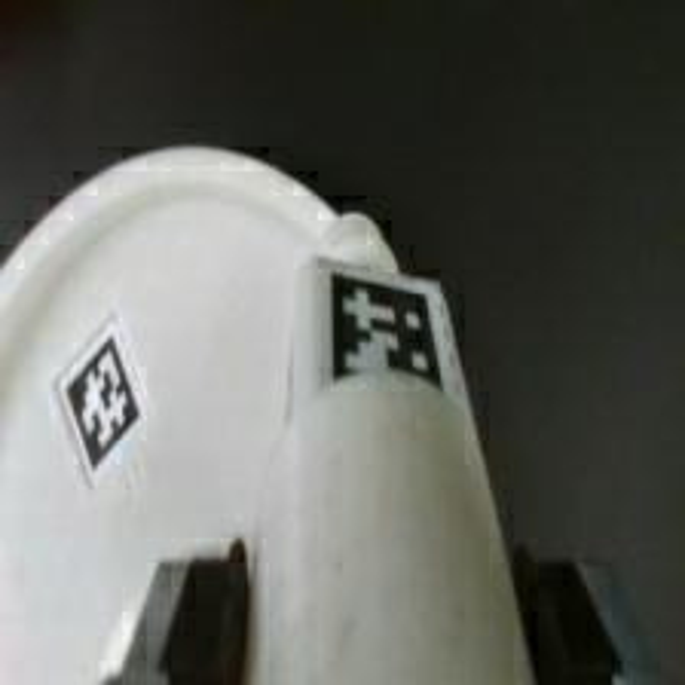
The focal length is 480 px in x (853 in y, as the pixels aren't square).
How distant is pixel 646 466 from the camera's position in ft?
0.594

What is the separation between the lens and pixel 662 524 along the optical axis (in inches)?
7.07

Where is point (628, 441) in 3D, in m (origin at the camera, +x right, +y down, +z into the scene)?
(0.105, 0.022, 0.182)

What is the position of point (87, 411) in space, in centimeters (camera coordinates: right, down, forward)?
(-9.3, 1.5, 17.3)

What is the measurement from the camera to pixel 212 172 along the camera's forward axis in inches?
6.94

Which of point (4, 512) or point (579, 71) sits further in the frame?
point (579, 71)

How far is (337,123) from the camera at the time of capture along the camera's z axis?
19.0 cm

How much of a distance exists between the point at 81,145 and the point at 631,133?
0.215m

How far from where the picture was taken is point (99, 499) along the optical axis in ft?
0.558

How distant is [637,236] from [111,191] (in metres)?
0.196

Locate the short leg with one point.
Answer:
(374,460)

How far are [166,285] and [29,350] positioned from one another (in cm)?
4.9

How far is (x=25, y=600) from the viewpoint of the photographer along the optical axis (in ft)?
0.541

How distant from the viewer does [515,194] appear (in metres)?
0.189

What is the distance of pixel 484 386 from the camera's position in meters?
0.182

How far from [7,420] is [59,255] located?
39mm
